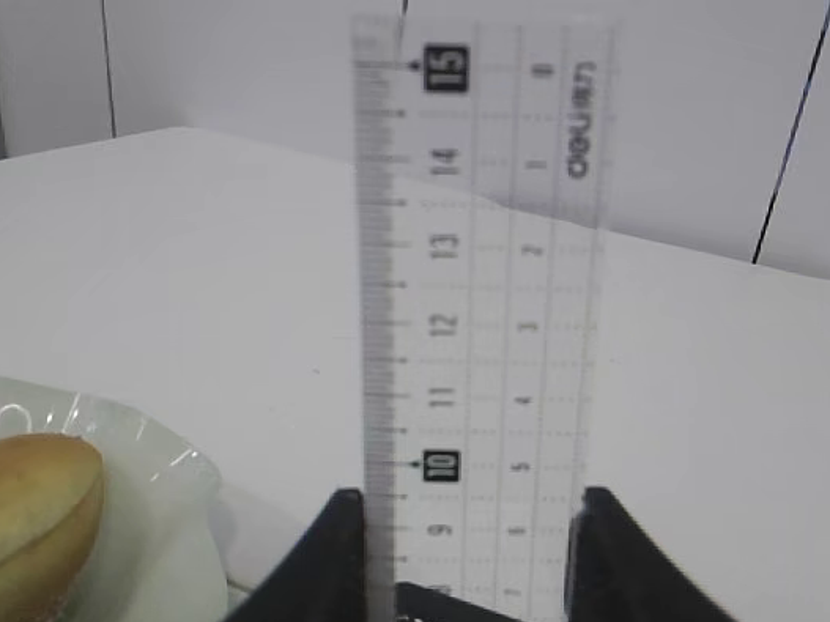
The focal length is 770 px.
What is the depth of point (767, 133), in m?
0.70
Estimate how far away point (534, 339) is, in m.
0.10
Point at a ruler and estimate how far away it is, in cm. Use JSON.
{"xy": [482, 118], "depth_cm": 9.1}
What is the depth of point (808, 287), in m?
0.70
